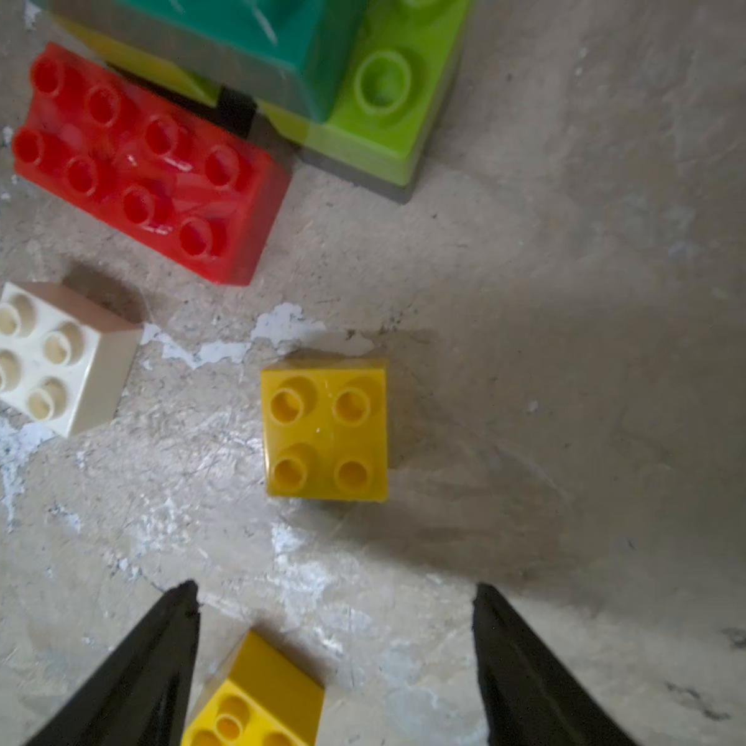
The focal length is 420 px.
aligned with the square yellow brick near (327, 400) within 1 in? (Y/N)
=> N.
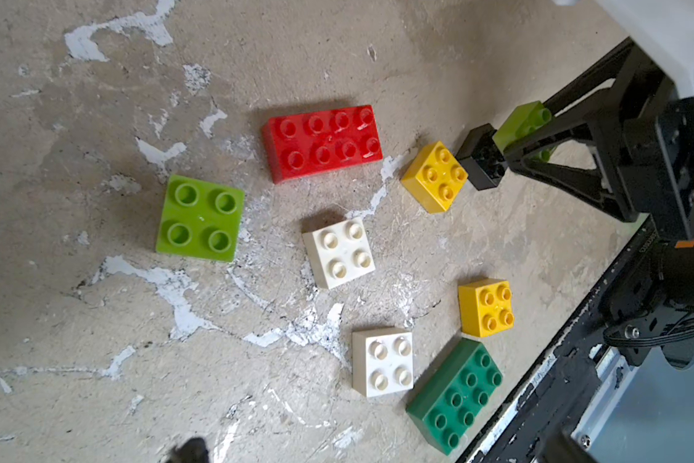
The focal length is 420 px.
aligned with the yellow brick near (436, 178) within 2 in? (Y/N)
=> Y.
